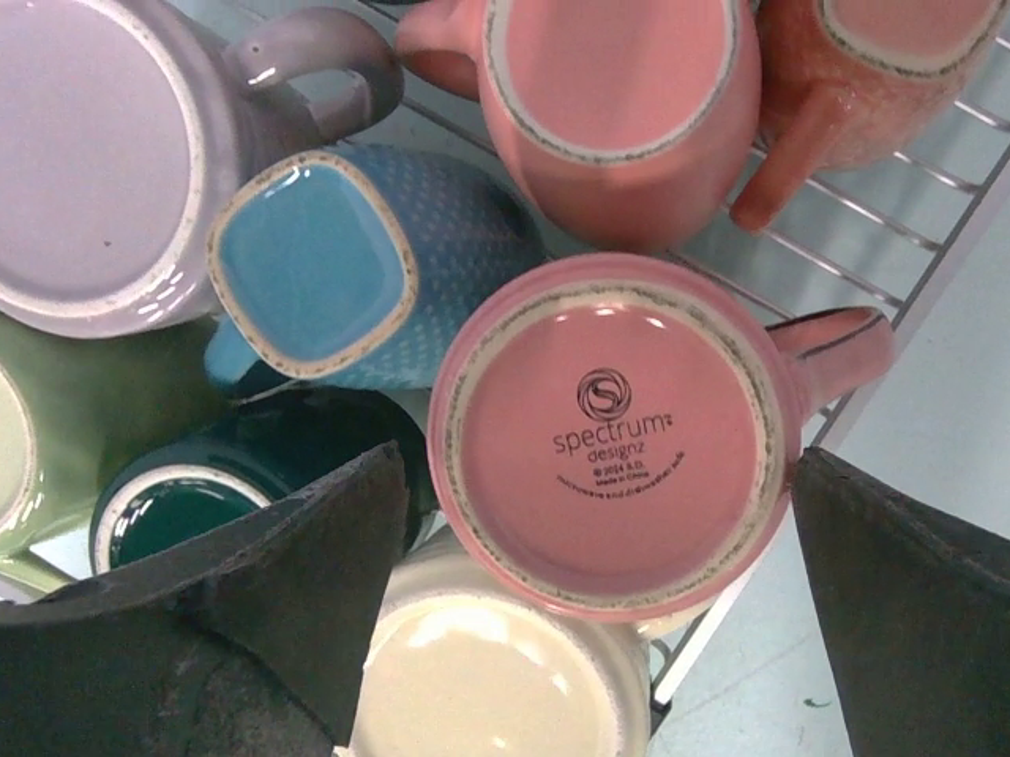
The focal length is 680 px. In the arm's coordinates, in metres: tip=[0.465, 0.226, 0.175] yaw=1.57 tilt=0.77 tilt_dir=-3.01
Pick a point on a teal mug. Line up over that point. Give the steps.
Teal mug: pixel (220, 473)
Spot straight below the gripper: (599, 451)
Offset right in the picture ≈ -0.113 m
Offset up in the picture ≈ -0.016 m
Picture right, in the arm's axes = (cos(yaw), sin(yaw)) = (cos(1.57), sin(1.57)) = (0.001, 1.000)
Picture up, in the arm's axes = (-sin(yaw), cos(yaw)) = (-1.000, 0.001)
Move = offset right × picture right + offset up × picture up = -0.113 × (0.001, 1.000) + (-0.016) × (-1.000, 0.001) = (0.016, -0.113) m
Target = tip + move = (0.465, 0.226) + (0.016, -0.113) = (0.481, 0.113) m
Length of the move = √(0.016² + (-0.113)²) = 0.114 m
Lined up already (within 0.02 m)? 0.114 ≥ 0.02, so no
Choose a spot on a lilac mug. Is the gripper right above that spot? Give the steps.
Lilac mug: pixel (108, 117)
Spot straight below the gripper: (599, 451)
Offset right in the picture ≈ -0.138 m
Offset up in the picture ≈ 0.084 m
Picture right, in the arm's axes = (cos(yaw), sin(yaw)) = (cos(1.57), sin(1.57)) = (0.001, 1.000)
Picture up, in the arm's axes = (-sin(yaw), cos(yaw)) = (-1.000, 0.001)
Move = offset right × picture right + offset up × picture up = -0.138 × (0.001, 1.000) + 0.084 × (-1.000, 0.001) = (-0.084, -0.138) m
Target = tip + move = (0.465, 0.226) + (-0.084, -0.138) = (0.381, 0.088) m
Length of the move = √((-0.084)² + (-0.138)²) = 0.162 m
Lined up (within 0.02 m)? 0.162 ≥ 0.02, so no
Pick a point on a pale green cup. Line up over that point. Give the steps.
Pale green cup: pixel (52, 406)
Spot straight below the gripper: (599, 451)
Offset right in the picture ≈ -0.167 m
Offset up in the picture ≈ 0.003 m
Picture right, in the arm's axes = (cos(yaw), sin(yaw)) = (cos(1.57), sin(1.57)) = (0.001, 1.000)
Picture up, in the arm's axes = (-sin(yaw), cos(yaw)) = (-1.000, 0.001)
Move = offset right × picture right + offset up × picture up = -0.167 × (0.001, 1.000) + 0.003 × (-1.000, 0.001) = (-0.003, -0.167) m
Target = tip + move = (0.465, 0.226) + (-0.003, -0.167) = (0.462, 0.059) m
Length of the move = √((-0.003)² + (-0.167)²) = 0.167 m
Lined up already (within 0.02 m)? 0.167 ≥ 0.02, so no
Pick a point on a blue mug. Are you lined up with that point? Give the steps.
Blue mug: pixel (373, 237)
Spot straight below the gripper: (599, 451)
Offset right in the picture ≈ -0.055 m
Offset up in the picture ≈ 0.049 m
Picture right, in the arm's axes = (cos(yaw), sin(yaw)) = (cos(1.57), sin(1.57)) = (0.001, 1.000)
Picture up, in the arm's axes = (-sin(yaw), cos(yaw)) = (-1.000, 0.001)
Move = offset right × picture right + offset up × picture up = -0.055 × (0.001, 1.000) + 0.049 × (-1.000, 0.001) = (-0.049, -0.055) m
Target = tip + move = (0.465, 0.226) + (-0.049, -0.055) = (0.416, 0.171) m
Length of the move = √((-0.049)² + (-0.055)²) = 0.074 m
Lined up (within 0.02 m)? 0.074 ≥ 0.02, so no
